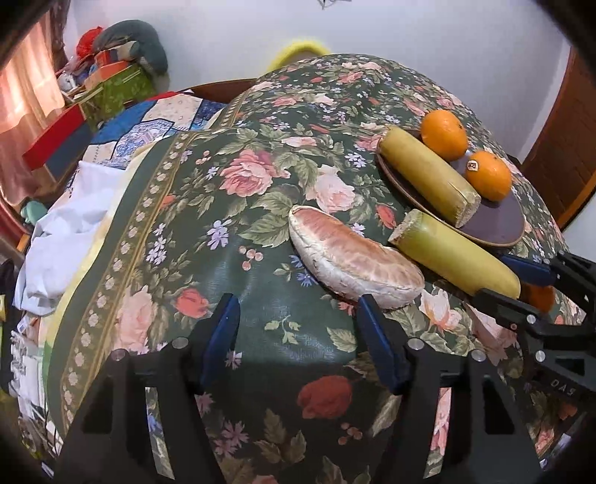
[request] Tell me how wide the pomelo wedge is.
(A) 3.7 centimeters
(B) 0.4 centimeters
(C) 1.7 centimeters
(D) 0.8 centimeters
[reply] (A) 3.7 centimeters
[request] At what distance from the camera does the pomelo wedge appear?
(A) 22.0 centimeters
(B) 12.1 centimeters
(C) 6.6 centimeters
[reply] (B) 12.1 centimeters
